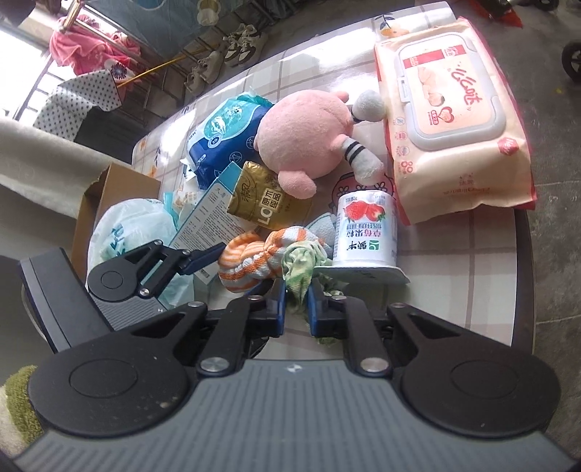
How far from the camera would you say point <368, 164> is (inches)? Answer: 7.9 inches
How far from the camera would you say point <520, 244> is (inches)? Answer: 5.7 inches
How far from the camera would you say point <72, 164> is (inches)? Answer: 32.8 inches
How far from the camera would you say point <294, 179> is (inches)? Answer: 9.1 inches
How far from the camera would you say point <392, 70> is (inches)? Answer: 7.2 inches
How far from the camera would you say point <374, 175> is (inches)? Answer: 7.9 inches
